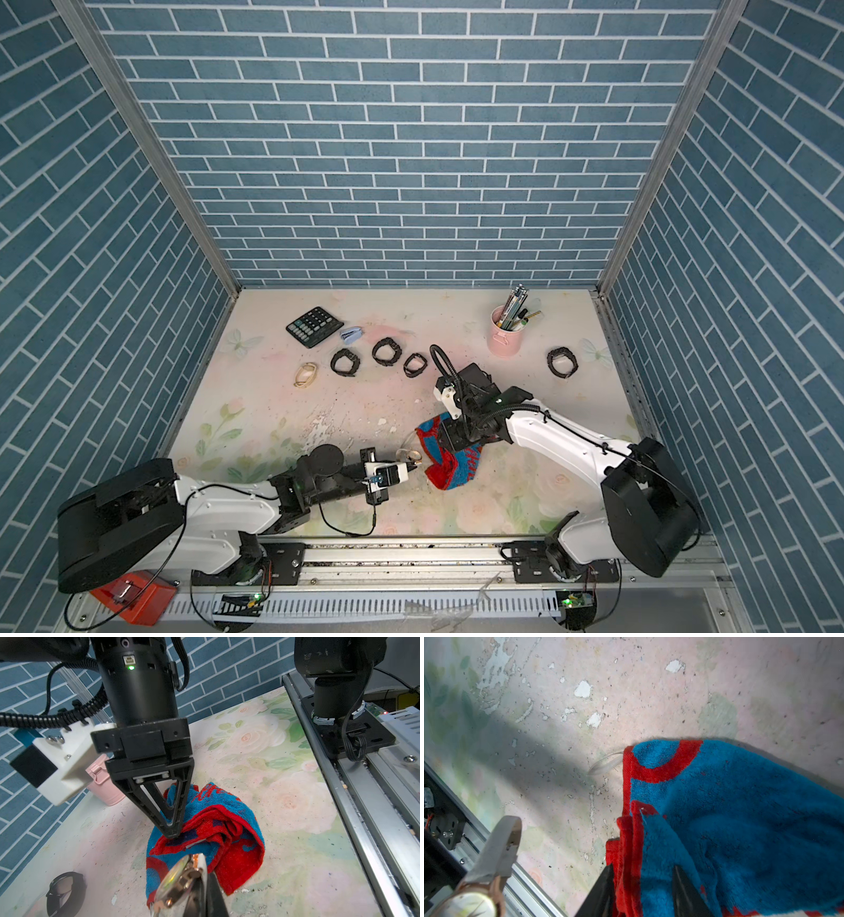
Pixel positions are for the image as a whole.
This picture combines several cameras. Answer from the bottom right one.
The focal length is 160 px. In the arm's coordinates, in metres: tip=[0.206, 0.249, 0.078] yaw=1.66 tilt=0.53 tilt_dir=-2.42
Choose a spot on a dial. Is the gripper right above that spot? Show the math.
Dial: at (473, 904)
Going straight down, the gripper lands at: (640, 872)
Offset right in the picture ≈ -0.073 m
Offset up in the picture ≈ -0.006 m
Picture right, in the arm's axes = (cos(yaw), sin(yaw)) = (cos(1.66), sin(1.66)) = (-0.089, 0.996)
Picture up, in the arm's axes = (-sin(yaw), cos(yaw)) = (-0.996, -0.089)
Move = offset right × picture right + offset up × picture up = -0.073 × (-0.089, 0.996) + (-0.006) × (-0.996, -0.089) = (0.012, -0.072) m
New position = tip + move = (0.206, 0.249) + (0.012, -0.072) = (0.218, 0.177) m
Length of the move = √(0.012² + (-0.072)²) = 0.073 m
Lined up (within 0.02 m)? 0.073 ≥ 0.02, so no
